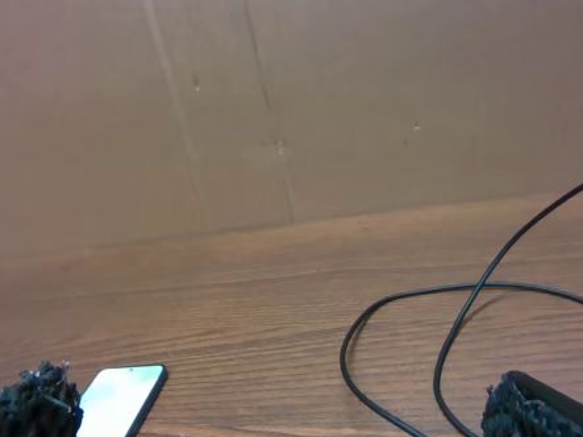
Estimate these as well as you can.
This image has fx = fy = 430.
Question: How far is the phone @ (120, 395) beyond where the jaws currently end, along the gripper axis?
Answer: 0.213 meters.

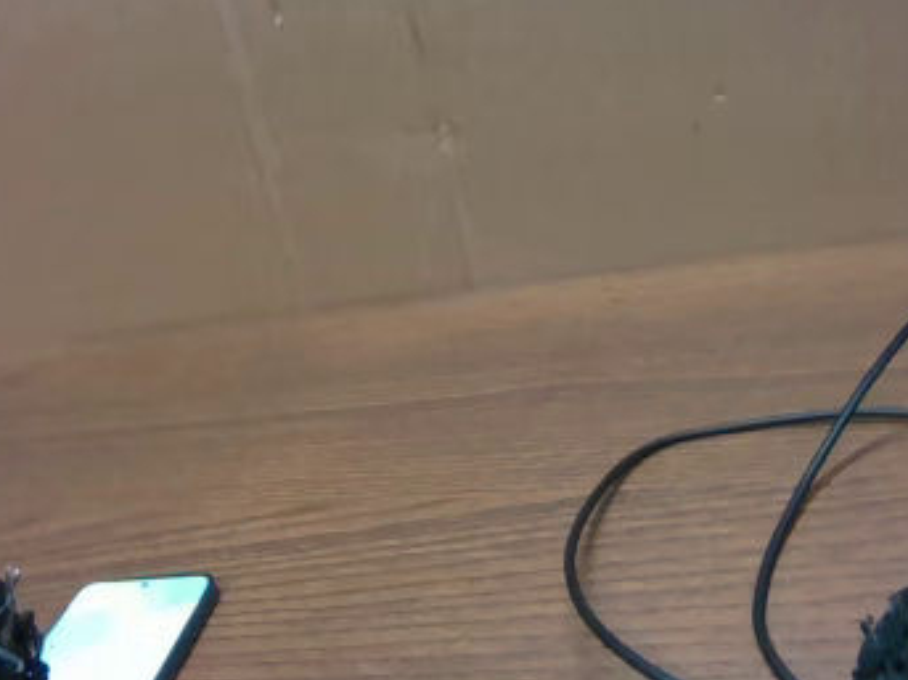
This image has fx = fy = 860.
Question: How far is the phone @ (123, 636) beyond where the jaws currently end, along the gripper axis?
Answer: 0.213 meters.

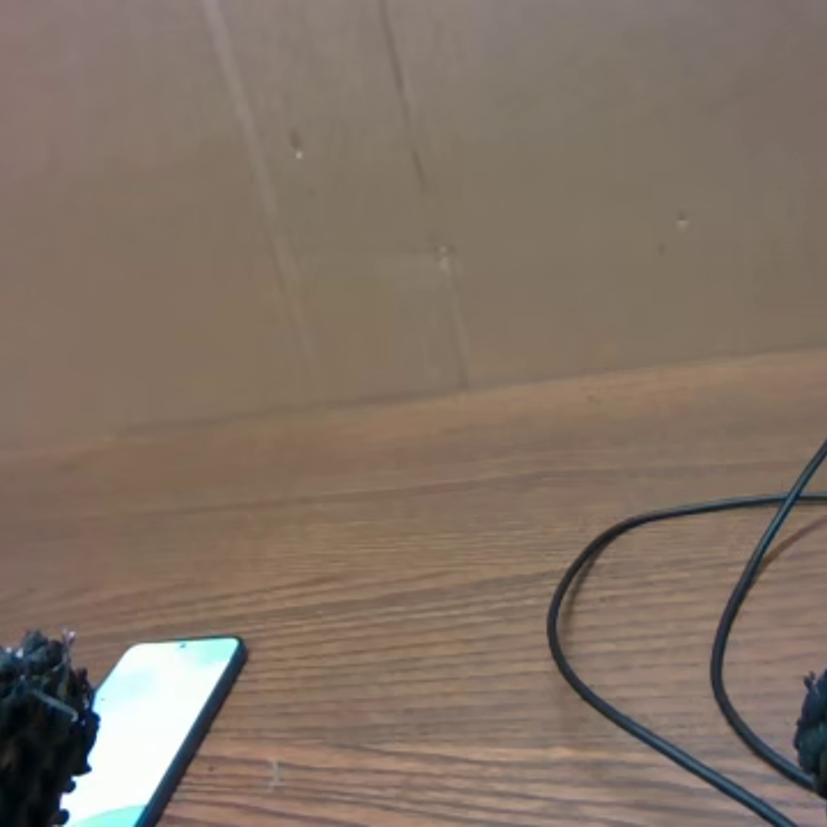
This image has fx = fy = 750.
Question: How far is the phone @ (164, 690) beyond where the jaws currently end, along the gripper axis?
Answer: 0.213 meters.

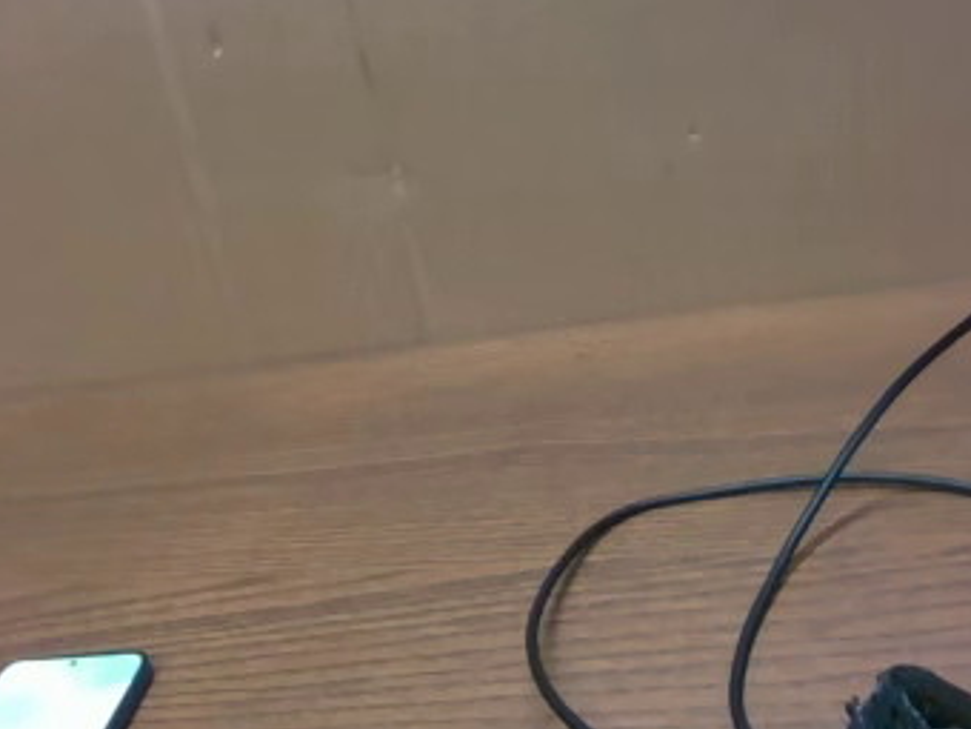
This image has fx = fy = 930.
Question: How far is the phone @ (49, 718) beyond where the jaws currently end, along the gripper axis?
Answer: 0.213 meters.

